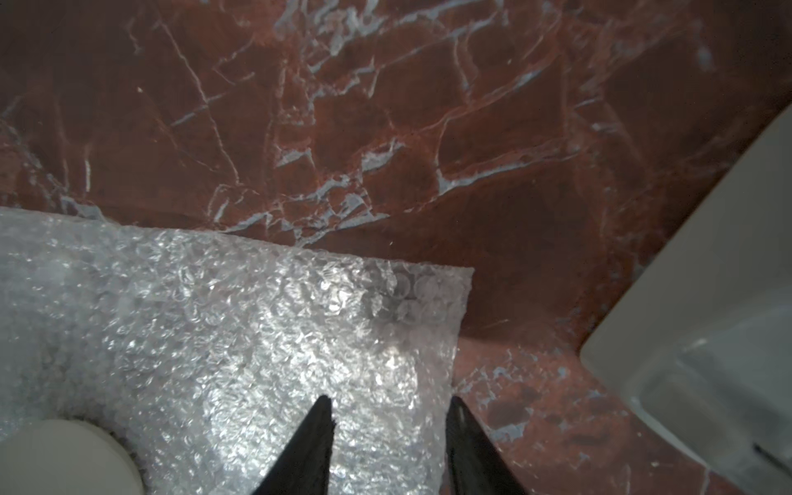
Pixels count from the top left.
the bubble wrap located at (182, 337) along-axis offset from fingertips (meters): 0.04
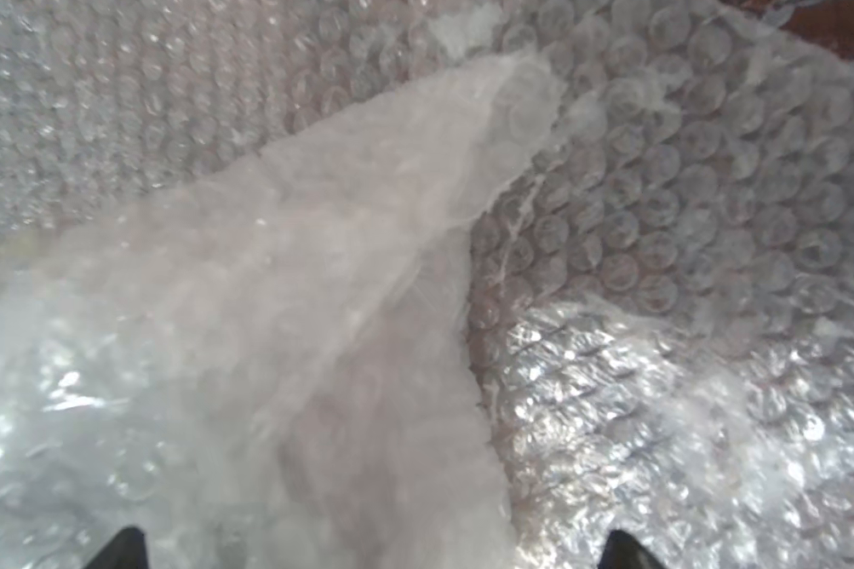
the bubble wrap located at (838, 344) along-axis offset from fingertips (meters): 0.06
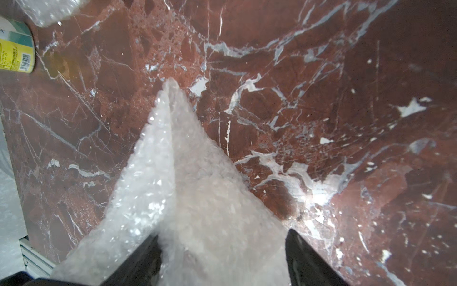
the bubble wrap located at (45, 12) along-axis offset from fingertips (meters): 0.11
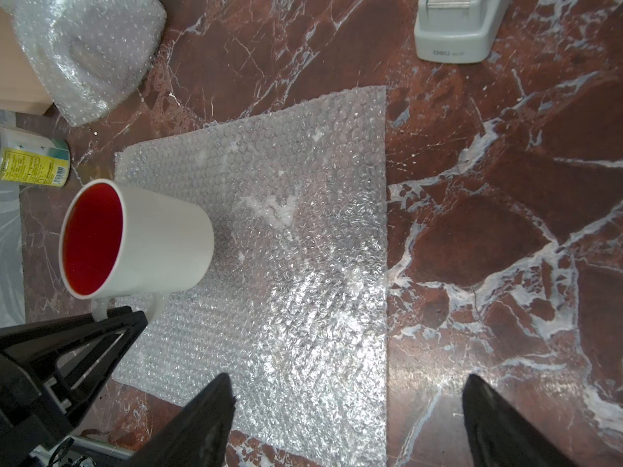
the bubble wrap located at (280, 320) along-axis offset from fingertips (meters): 0.13
